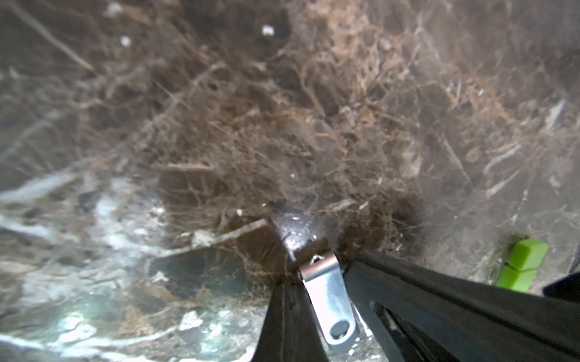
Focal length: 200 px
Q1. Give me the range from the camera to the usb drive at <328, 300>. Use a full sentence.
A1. In camera coordinates, the usb drive at <328, 300> has a depth of 9.7cm.

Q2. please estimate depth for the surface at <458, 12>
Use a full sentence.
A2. The depth at the surface at <458, 12> is 7.6cm.

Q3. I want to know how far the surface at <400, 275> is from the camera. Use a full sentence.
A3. Measured from the camera, the surface at <400, 275> is 8.1cm away.

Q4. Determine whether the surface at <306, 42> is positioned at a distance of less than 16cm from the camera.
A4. yes

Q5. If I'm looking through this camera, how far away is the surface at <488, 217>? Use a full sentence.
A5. Relative to the camera, the surface at <488, 217> sits at a depth of 12.1cm.

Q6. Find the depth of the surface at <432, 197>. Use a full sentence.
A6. From the lens, the surface at <432, 197> is about 10.3cm away.

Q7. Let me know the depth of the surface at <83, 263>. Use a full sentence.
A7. In this image, the depth of the surface at <83, 263> is roughly 6.9cm.

